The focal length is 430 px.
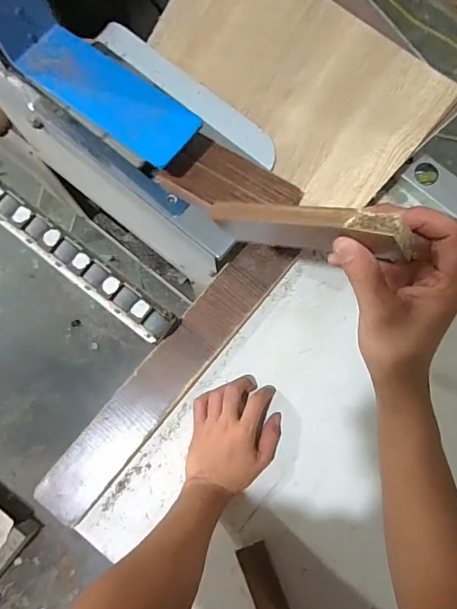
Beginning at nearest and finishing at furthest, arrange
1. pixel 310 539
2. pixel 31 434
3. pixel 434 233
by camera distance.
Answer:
pixel 434 233, pixel 310 539, pixel 31 434

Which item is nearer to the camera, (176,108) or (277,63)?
(176,108)

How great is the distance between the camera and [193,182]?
564 millimetres

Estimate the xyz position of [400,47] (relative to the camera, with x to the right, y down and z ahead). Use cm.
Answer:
(21.4, -31.6, 55.2)

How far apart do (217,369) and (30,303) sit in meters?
1.097

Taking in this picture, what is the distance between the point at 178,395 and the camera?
1.872 feet

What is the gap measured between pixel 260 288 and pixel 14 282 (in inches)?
45.69

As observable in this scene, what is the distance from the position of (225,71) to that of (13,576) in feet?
4.836

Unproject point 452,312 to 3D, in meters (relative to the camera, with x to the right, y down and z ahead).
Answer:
(0.160, 0.006, 0.302)

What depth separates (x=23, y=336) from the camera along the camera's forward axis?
4.775ft

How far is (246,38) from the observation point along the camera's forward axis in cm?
59.5

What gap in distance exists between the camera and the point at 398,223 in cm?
27.4

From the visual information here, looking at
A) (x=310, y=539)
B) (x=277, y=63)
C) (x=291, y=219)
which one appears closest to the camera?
(x=291, y=219)

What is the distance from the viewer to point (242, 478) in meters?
0.517

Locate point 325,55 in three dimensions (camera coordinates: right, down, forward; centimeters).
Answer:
(12.4, -31.2, 56.8)

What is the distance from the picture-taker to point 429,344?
310 mm

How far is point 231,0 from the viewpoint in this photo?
596mm

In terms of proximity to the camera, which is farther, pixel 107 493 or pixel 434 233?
pixel 107 493

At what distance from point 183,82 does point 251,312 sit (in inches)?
12.94

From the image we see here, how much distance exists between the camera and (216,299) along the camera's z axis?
1.960 ft

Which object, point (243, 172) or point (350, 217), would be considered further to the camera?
point (243, 172)

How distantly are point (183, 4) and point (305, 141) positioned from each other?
9.78 inches

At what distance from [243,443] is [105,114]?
42.8cm
